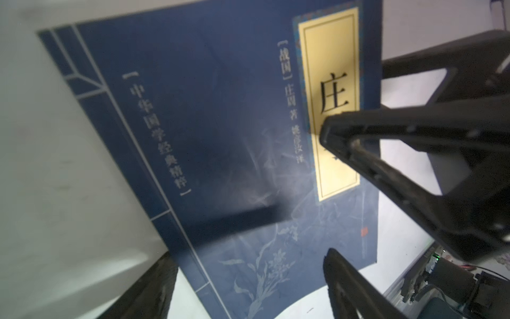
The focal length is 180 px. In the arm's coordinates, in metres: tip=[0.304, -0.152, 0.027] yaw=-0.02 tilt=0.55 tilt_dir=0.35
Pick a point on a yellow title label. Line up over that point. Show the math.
Yellow title label: at (328, 34)
Going straight down, the gripper lands at: (239, 239)
Error right in the picture ~ 0.038 m
Error up in the picture ~ 0.102 m
Picture right, in the arm's axes = (cos(yaw), sin(yaw)) = (cos(-0.02), sin(-0.02)) = (1.000, -0.020)
Picture up, in the arm's axes = (-sin(yaw), cos(yaw)) = (0.020, 1.000)
Move = error right * picture right + error up * picture up = 0.038 * (1.000, -0.020) + 0.102 * (0.020, 1.000) = (0.040, 0.101) m
Goal = tip + move = (0.304, -0.152) + (0.040, 0.101) = (0.344, -0.051) m
Distance to move = sqrt(0.040**2 + 0.101**2) = 0.109 m
Lined up to begin with (within 0.02 m)? 0.109 >= 0.02, so no
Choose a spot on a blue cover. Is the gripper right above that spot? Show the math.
Blue cover: at (172, 75)
Going straight down, the gripper lands at: (239, 239)
Error right in the picture ~ -0.028 m
Error up in the picture ~ 0.083 m
Picture right, in the arm's axes = (cos(yaw), sin(yaw)) = (cos(-0.02), sin(-0.02)) = (1.000, -0.020)
Picture up, in the arm's axes = (-sin(yaw), cos(yaw)) = (0.020, 1.000)
Move = error right * picture right + error up * picture up = -0.028 * (1.000, -0.020) + 0.083 * (0.020, 1.000) = (-0.026, 0.084) m
Goal = tip + move = (0.304, -0.152) + (-0.026, 0.084) = (0.278, -0.068) m
Distance to move = sqrt((-0.026)**2 + 0.084**2) = 0.088 m
Lined up (within 0.02 m)? 0.088 >= 0.02, so no
